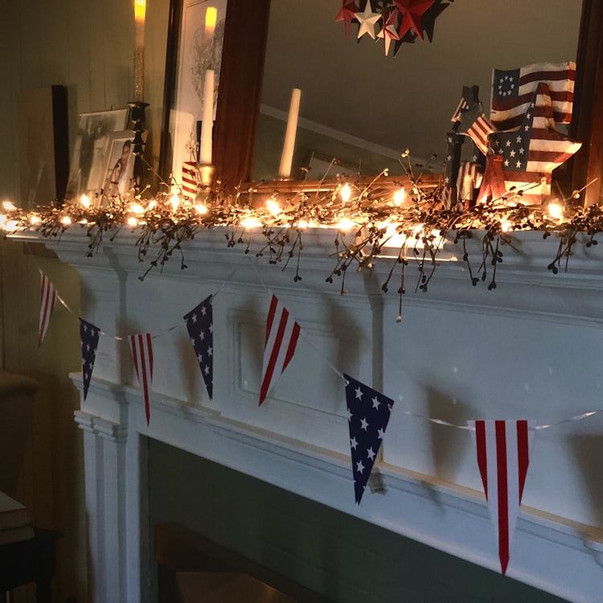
Q1. Need to know the nearer one: the tall candle located at (207, 119) or the framed photograph located at (92, 150).
(a) the framed photograph (b) the tall candle
A1. b

Q2. Find the distance between the black candlestick holder and the camera.
(a) 1.41 m (b) 3.02 m
A2. b

Q3. How long is it, the framed photograph located at (92, 150)?
(a) 0.18 m (b) 0.26 m
A3. b

